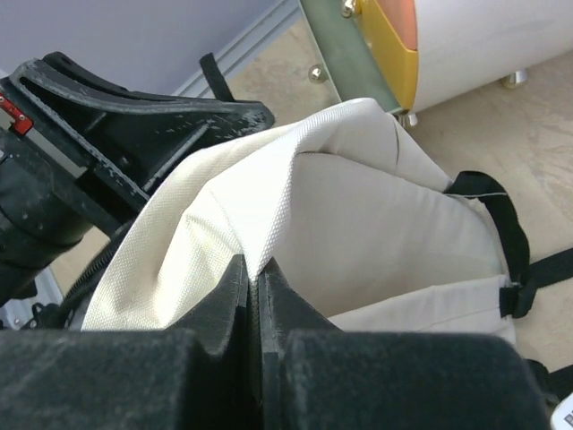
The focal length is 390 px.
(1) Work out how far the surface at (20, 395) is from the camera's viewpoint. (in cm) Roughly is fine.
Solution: approximately 3 cm
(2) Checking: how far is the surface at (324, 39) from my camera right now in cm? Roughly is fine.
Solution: approximately 45 cm
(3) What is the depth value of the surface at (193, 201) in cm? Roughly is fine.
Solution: approximately 16 cm
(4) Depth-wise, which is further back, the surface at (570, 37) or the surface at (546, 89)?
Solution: the surface at (546, 89)
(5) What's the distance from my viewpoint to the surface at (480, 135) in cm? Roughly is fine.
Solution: approximately 46 cm
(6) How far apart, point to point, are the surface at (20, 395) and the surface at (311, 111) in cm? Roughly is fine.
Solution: approximately 52 cm
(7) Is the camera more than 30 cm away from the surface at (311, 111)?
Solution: yes
